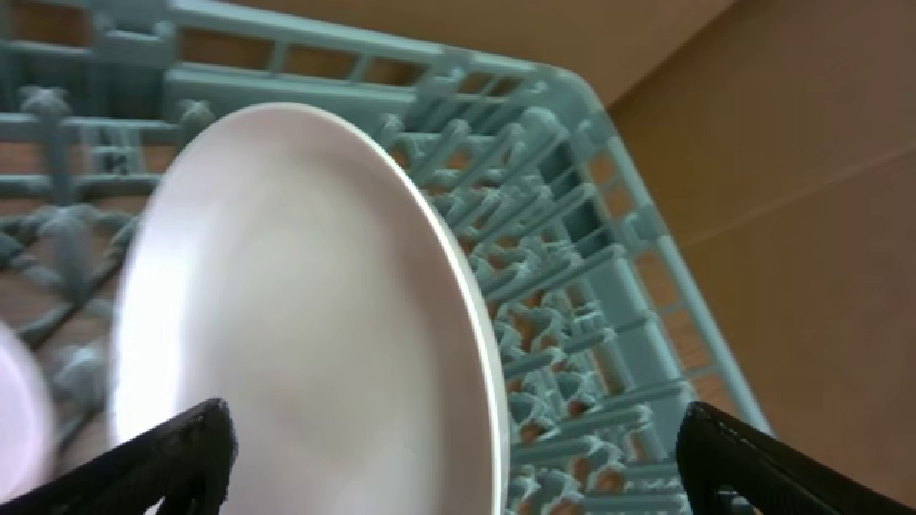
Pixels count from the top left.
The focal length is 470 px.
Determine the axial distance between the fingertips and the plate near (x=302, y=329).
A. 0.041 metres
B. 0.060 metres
B. 0.060 metres
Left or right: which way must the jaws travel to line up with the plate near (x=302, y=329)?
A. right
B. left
B. left
